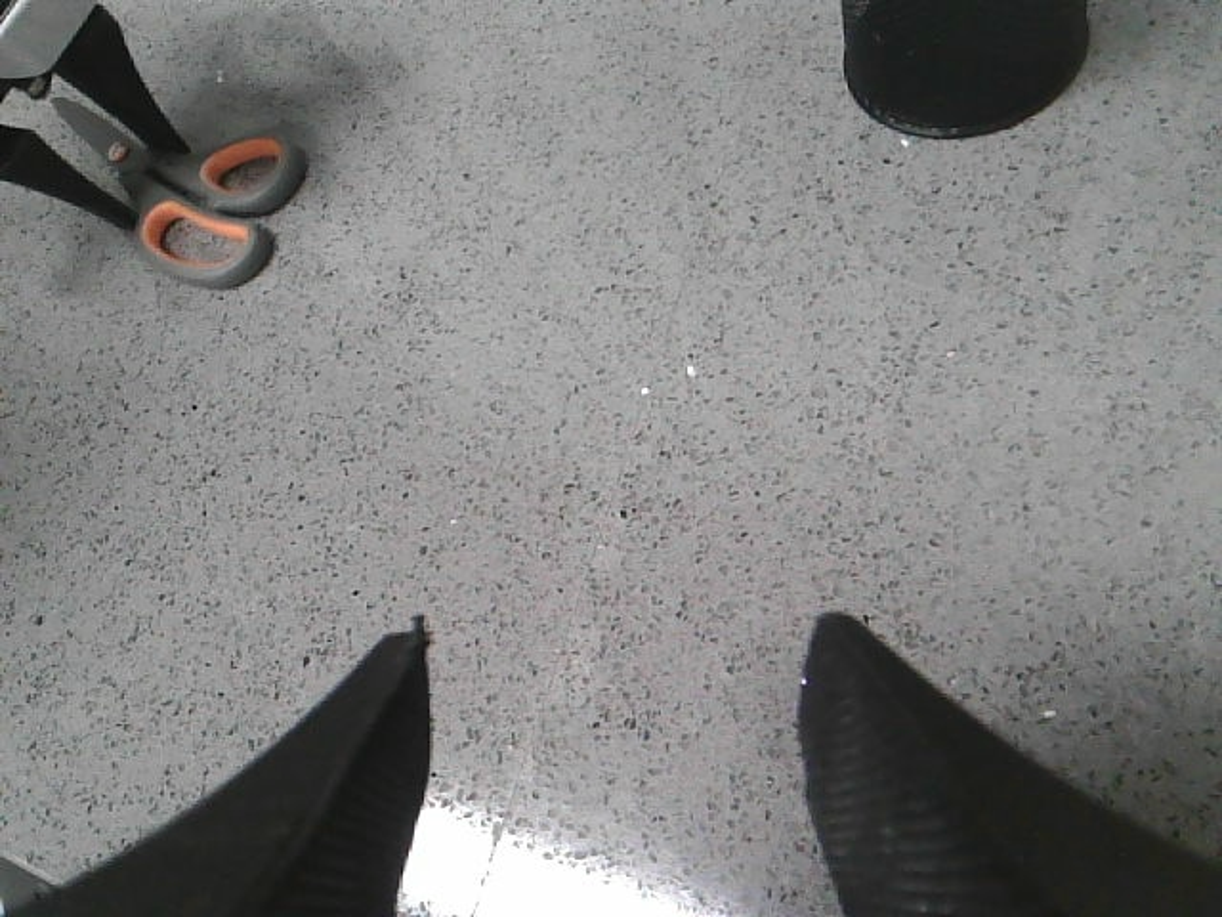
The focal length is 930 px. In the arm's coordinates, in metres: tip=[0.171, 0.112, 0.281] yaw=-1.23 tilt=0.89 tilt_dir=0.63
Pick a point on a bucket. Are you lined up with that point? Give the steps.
Bucket: at (965, 65)
Where the gripper would land, going straight down: (825, 813)
Offset right in the picture: about 0.080 m
Offset up in the picture: about 0.232 m
Picture right, in the arm's axes = (cos(yaw), sin(yaw)) = (cos(-1.23), sin(-1.23)) = (0.334, -0.942)
Picture up, in the arm's axes = (-sin(yaw), cos(yaw)) = (0.942, 0.334)
Move = offset right * picture right + offset up * picture up = 0.080 * (0.334, -0.942) + 0.232 * (0.942, 0.334) = (0.245, 0.002) m
Target = tip + move = (0.171, 0.112) + (0.245, 0.002) = (0.416, 0.114) m
Distance to move = sqrt(0.245^2 + 0.002^2) = 0.245 m
Lined up (within 0.02 m)? 0.245 >= 0.02, so no
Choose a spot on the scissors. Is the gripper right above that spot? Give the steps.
Scissors: at (203, 211)
Where the gripper would land, going straight down: (825, 813)
Offset right in the picture: about -0.237 m
Offset up in the picture: about 0.262 m
Picture right, in the arm's axes = (cos(yaw), sin(yaw)) = (cos(-1.23), sin(-1.23)) = (0.334, -0.942)
Picture up, in the arm's axes = (-sin(yaw), cos(yaw)) = (0.942, 0.334)
Move = offset right * picture right + offset up * picture up = -0.237 * (0.334, -0.942) + 0.262 * (0.942, 0.334) = (0.168, 0.311) m
Target = tip + move = (0.171, 0.112) + (0.168, 0.311) = (0.339, 0.423) m
Distance to move = sqrt(0.168^2 + 0.311^2) = 0.353 m
Lined up (within 0.02 m)? 0.353 >= 0.02, so no
